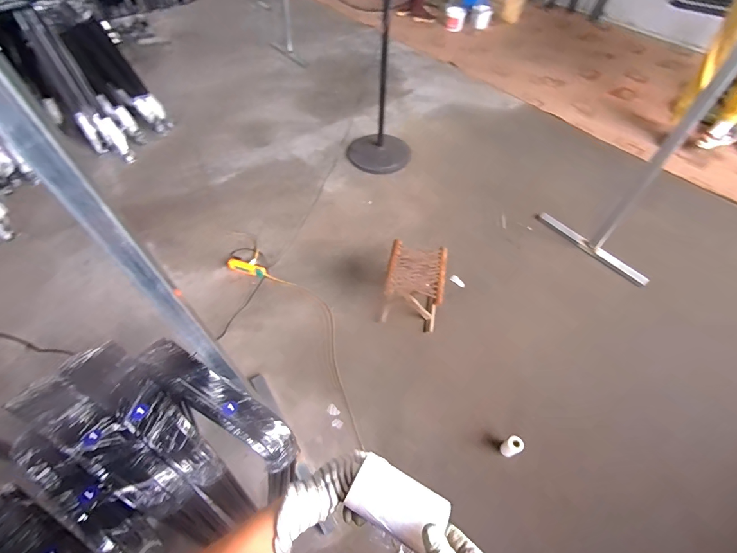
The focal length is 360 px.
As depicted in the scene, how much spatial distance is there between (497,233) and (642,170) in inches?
27.68

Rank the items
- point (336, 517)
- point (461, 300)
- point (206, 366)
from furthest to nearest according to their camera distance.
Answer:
1. point (461, 300)
2. point (336, 517)
3. point (206, 366)

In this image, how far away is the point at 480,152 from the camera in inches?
100.62

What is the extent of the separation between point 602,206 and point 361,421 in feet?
5.307

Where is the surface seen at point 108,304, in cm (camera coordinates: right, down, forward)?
(-131.2, 14.0, 181.2)

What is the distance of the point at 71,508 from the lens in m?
0.511

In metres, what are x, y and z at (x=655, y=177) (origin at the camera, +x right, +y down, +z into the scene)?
(1.242, -0.429, 1.562)

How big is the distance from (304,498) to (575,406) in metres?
1.471

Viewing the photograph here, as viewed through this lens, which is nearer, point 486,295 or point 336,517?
point 336,517

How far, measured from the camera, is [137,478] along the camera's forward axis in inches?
20.81

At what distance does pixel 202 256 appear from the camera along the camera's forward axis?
197.6 centimetres

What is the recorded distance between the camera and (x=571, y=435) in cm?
143.0

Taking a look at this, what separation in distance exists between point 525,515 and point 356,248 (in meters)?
1.349

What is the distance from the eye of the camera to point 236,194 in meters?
2.204

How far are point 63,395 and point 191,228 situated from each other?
1.659m

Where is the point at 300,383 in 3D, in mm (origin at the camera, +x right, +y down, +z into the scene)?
(-281, 440, 1482)

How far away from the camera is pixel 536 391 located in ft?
5.147

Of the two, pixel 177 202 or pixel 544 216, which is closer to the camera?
pixel 544 216

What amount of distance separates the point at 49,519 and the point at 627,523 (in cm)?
167.2

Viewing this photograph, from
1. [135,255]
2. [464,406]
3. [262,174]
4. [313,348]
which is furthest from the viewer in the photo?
[262,174]

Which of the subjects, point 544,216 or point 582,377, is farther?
point 544,216

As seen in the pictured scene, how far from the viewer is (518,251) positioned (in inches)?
81.48

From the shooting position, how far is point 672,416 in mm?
1739
